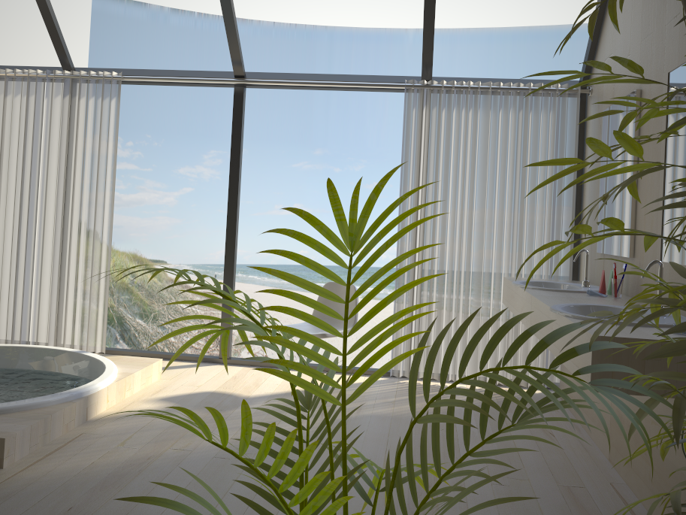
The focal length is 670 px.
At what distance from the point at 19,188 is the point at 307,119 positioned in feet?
34.4

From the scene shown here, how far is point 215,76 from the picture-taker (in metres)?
4.85

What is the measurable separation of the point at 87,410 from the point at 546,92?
3456mm

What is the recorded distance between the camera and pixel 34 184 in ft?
16.4

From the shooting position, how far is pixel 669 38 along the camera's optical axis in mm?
2968

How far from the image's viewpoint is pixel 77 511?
2471mm

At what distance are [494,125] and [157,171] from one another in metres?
11.1

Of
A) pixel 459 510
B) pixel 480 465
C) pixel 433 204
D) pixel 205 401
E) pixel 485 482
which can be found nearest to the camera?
pixel 485 482

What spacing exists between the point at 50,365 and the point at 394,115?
38.1 feet

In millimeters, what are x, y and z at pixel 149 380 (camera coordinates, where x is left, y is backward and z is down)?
(1214, -4265, 766)

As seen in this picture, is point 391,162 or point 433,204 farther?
point 391,162

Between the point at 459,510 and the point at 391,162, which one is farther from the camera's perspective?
the point at 391,162

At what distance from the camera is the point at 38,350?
4440mm

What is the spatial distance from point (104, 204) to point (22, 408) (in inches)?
79.8

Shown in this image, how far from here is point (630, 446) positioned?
9.69 feet

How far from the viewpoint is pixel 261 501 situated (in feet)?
8.63

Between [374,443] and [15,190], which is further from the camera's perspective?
[15,190]

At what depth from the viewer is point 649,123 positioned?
3219 mm

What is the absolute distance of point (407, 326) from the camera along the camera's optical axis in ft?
15.4

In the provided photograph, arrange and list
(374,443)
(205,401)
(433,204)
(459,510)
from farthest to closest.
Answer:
(433,204) > (205,401) > (374,443) > (459,510)

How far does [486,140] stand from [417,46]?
1097cm

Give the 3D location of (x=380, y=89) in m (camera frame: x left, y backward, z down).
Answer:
(-0.27, -4.70, -1.21)

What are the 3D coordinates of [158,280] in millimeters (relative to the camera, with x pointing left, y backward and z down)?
(3985, -14517, 495)
